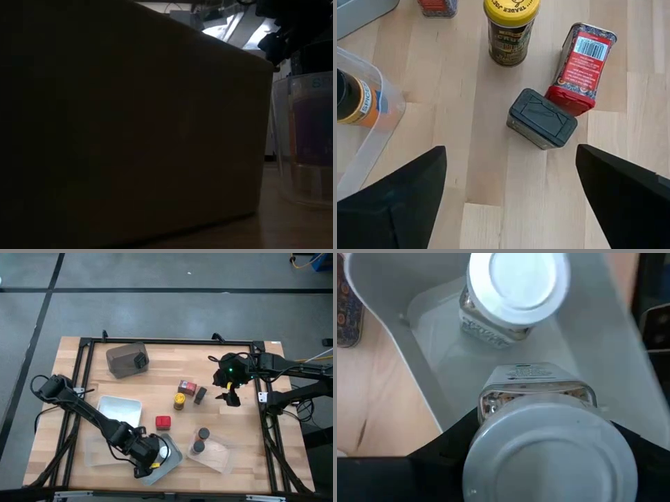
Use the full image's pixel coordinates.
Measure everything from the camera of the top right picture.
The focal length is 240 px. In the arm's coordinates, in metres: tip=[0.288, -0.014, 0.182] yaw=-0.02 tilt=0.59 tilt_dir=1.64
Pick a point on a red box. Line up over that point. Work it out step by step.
Red box: at (580, 68)
Spot straight below the gripper: (505, 165)
Error right in the image ≈ 0.073 m
Error up in the image ≈ 0.092 m
Image right, in the arm's axes = (cos(yaw), sin(yaw)) = (cos(-0.02), sin(-0.02)) = (1.000, -0.020)
Image up, in the arm's axes = (-sin(yaw), cos(yaw)) = (0.020, 1.000)
Move = error right × image right + error up × image up = 0.073 × (1.000, -0.020) + 0.092 × (0.020, 1.000) = (0.075, 0.091) m
New position = tip + move = (0.288, -0.014) + (0.075, 0.091) = (0.363, 0.077) m
Length of the move = √(0.075² + 0.091²) = 0.118 m
Lined up before the move (within 0.02 m)? 0.118 ≥ 0.02, so no
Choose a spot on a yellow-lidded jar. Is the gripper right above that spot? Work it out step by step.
Yellow-lidded jar: at (510, 21)
Spot straight below the gripper: (505, 165)
Error right in the image ≈ 0.005 m
Error up in the image ≈ 0.119 m
Image right, in the arm's axes = (cos(yaw), sin(yaw)) = (cos(-0.02), sin(-0.02)) = (1.000, -0.020)
Image up, in the arm's axes = (-sin(yaw), cos(yaw)) = (0.020, 1.000)
Move = error right × image right + error up × image up = 0.005 × (1.000, -0.020) + 0.119 × (0.020, 1.000) = (0.007, 0.119) m
New position = tip + move = (0.288, -0.014) + (0.007, 0.119) = (0.295, 0.105) m
Length of the move = √(0.007² + 0.119²) = 0.119 m
Lined up (within 0.02 m)? 0.119 ≥ 0.02, so no
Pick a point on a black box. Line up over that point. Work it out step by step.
Black box: at (542, 119)
Spot straight below the gripper: (505, 165)
Error right in the image ≈ 0.032 m
Error up in the image ≈ 0.040 m
Image right, in the arm's axes = (cos(yaw), sin(yaw)) = (cos(-0.02), sin(-0.02)) = (1.000, -0.020)
Image up, in the arm's axes = (-sin(yaw), cos(yaw)) = (0.020, 1.000)
Move = error right × image right + error up × image up = 0.032 × (1.000, -0.020) + 0.040 × (0.020, 1.000) = (0.033, 0.039) m
New position = tip + move = (0.288, -0.014) + (0.033, 0.039) = (0.321, 0.025) m
Length of the move = √(0.033² + 0.039²) = 0.051 m
Lined up before the move (within 0.02 m)? 0.051 ≥ 0.02, so no
